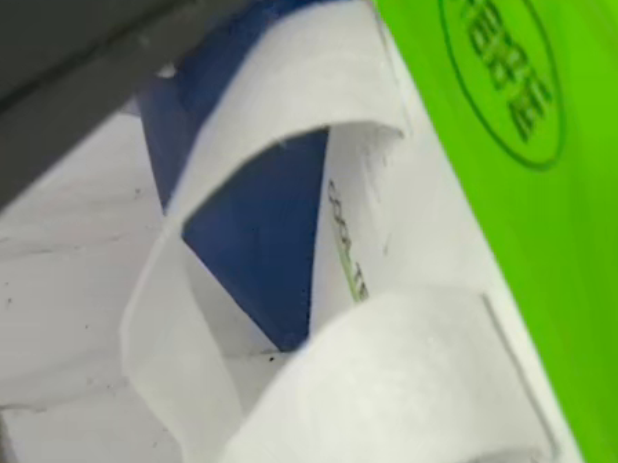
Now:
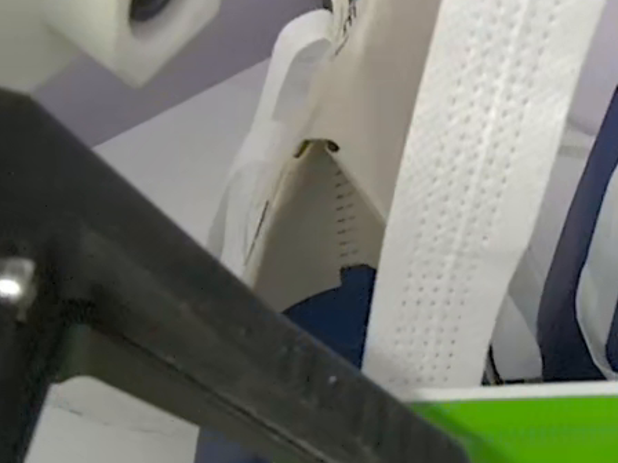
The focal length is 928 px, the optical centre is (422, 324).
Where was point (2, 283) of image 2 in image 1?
moved
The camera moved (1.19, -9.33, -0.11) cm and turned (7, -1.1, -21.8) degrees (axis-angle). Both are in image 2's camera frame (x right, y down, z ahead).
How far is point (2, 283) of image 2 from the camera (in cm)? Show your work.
Match in image 1: it moved, so can't triangulate
Estimated depth ≈ 10.4 cm
